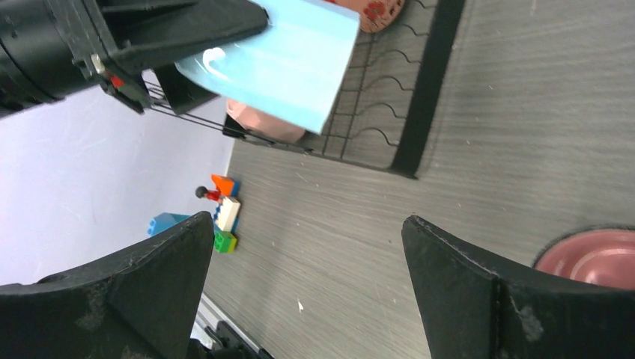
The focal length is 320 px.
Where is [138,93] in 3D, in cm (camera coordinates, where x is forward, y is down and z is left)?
(19.4, -5.4, 10.5)

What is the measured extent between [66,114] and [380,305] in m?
0.62

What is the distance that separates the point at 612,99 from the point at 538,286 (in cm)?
31.1

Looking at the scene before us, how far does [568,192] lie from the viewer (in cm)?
28.6

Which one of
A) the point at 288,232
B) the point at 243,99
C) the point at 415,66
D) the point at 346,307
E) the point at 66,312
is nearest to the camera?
the point at 66,312

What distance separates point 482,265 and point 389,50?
1.356ft

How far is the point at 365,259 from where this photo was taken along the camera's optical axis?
1.399 ft

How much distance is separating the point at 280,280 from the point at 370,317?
184mm

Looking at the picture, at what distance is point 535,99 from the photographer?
318mm

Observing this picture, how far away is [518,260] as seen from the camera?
304 millimetres

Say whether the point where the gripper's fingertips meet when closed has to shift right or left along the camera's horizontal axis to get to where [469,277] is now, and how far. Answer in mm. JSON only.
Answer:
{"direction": "right", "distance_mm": 45}

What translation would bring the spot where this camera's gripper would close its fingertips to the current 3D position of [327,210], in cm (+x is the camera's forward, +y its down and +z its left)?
(34.1, 2.3, -2.4)

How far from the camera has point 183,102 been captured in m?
0.25

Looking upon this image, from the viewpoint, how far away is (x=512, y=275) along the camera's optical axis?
7.8cm

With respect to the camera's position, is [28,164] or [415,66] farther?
[28,164]

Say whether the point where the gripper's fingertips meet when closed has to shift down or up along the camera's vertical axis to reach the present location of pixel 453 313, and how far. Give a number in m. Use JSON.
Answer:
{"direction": "down", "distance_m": 0.021}

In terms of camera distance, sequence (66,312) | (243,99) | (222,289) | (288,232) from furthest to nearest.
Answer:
(222,289)
(288,232)
(243,99)
(66,312)

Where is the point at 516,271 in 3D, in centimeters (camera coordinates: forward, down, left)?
(8.1, 2.2, -5.1)

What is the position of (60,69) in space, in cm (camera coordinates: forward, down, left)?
(18.4, -6.6, 14.5)

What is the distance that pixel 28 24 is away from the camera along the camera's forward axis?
6.77 inches

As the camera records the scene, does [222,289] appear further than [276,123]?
Yes

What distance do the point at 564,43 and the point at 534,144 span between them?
0.10 m

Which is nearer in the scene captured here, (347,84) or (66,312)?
(66,312)

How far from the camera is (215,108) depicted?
29.53 inches

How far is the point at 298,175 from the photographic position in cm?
55.4

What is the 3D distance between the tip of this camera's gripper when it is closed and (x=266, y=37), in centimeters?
10.9

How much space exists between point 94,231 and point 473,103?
27.78 inches
